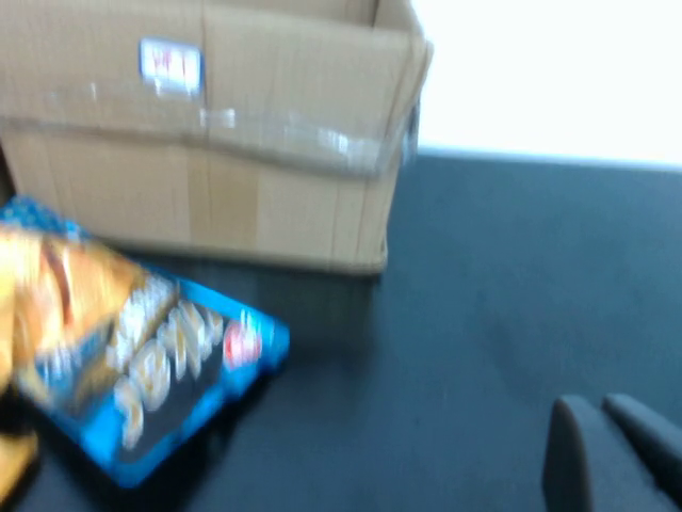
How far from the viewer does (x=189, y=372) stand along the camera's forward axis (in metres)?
0.384

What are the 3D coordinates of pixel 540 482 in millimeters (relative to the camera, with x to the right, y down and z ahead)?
(121, 127, 391)

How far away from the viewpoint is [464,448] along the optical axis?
0.403m

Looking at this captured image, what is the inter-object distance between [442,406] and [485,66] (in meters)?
0.378

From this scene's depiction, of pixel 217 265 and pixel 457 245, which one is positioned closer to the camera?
pixel 217 265

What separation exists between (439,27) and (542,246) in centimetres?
23.4

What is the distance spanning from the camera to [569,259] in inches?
22.14

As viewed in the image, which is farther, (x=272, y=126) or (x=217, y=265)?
(x=217, y=265)

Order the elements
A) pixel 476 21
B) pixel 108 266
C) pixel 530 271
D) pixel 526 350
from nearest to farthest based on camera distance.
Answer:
pixel 108 266 → pixel 526 350 → pixel 530 271 → pixel 476 21

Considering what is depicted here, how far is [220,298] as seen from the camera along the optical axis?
443 mm

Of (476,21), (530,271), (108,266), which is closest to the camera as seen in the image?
(108,266)

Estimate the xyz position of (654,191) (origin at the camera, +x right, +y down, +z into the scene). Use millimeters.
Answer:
(322, -81, 665)

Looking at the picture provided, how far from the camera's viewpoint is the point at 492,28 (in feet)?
2.053

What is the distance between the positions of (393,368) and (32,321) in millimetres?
234

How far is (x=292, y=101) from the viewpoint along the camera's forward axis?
416 mm

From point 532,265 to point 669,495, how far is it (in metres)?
0.482

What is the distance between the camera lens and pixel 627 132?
0.702 metres

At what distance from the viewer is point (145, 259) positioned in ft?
1.650

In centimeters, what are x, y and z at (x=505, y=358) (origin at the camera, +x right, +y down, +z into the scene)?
(12.0, 6.4, 46.5)

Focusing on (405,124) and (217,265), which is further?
(217,265)

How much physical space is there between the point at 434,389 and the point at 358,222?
13.7cm

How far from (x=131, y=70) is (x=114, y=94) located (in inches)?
0.88

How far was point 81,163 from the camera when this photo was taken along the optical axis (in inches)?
18.39
